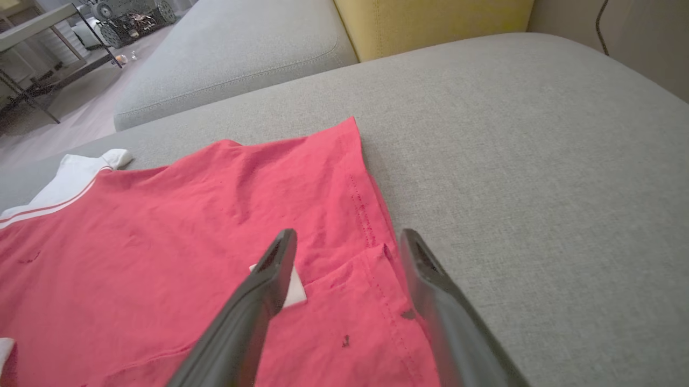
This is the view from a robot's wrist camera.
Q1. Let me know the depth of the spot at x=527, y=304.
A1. 15.5cm

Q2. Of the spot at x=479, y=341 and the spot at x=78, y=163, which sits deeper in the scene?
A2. The spot at x=78, y=163

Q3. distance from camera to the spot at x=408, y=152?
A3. 23.6cm

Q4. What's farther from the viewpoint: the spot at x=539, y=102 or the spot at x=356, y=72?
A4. The spot at x=356, y=72

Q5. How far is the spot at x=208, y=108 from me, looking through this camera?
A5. 38.0cm

